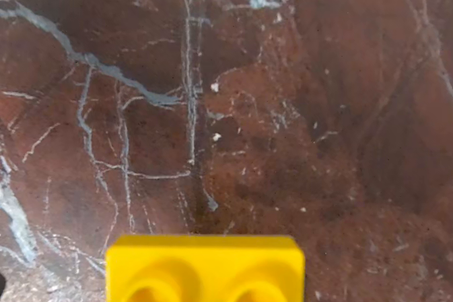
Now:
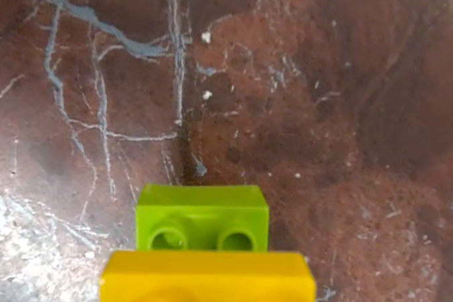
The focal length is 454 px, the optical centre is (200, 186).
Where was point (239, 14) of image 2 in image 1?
[242, 67]
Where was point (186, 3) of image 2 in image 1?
[197, 60]
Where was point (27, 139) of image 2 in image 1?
[58, 179]
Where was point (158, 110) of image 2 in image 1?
[173, 151]
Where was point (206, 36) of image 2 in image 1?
[215, 87]
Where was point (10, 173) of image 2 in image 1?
[42, 210]
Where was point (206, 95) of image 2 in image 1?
[216, 137]
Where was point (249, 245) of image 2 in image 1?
hidden
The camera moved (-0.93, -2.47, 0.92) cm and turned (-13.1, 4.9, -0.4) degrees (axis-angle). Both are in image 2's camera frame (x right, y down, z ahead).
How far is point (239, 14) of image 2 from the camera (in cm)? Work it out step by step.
Same point in image 1: (242, 67)
Lens distortion: small, but non-square pixels can throw off triangulation
Depth by eye ~ 13.2 cm
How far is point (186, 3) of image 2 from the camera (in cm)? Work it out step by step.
Same point in image 1: (197, 60)
Lens distortion: small, but non-square pixels can throw off triangulation
Depth by eye ~ 13.1 cm
